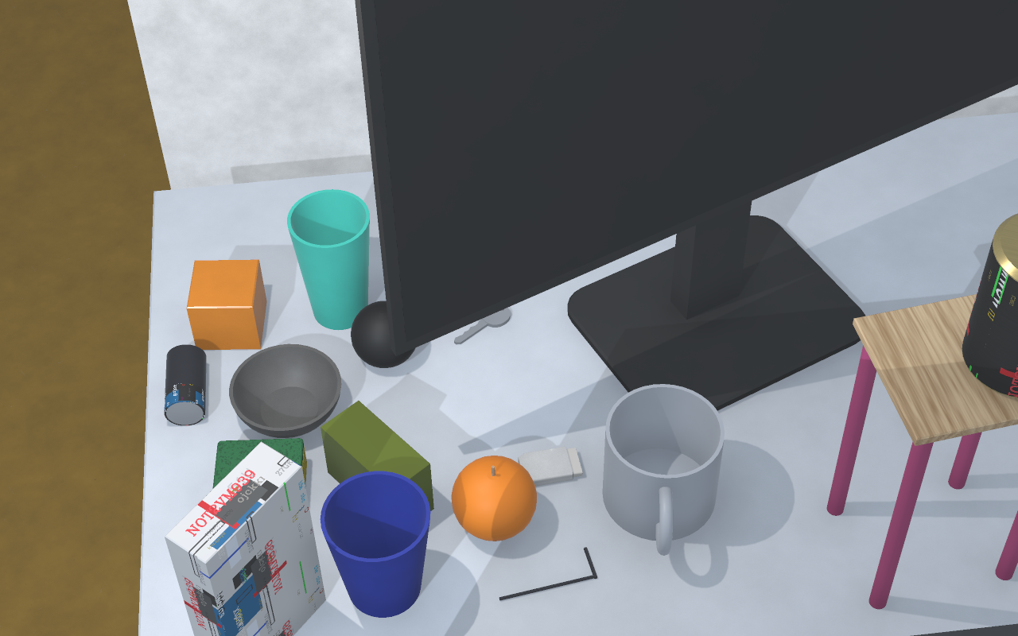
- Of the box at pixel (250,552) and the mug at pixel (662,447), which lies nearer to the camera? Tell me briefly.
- The box.
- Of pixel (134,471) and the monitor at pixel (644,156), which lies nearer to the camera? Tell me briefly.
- The monitor at pixel (644,156).
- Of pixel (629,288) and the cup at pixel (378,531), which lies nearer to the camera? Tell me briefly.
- The cup at pixel (378,531).
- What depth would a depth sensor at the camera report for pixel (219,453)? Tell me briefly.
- Estimated at 1.31m.
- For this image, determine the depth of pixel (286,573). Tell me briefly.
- 1.18m, roughly.
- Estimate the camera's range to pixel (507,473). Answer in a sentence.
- The camera is 1.26m from pixel (507,473).
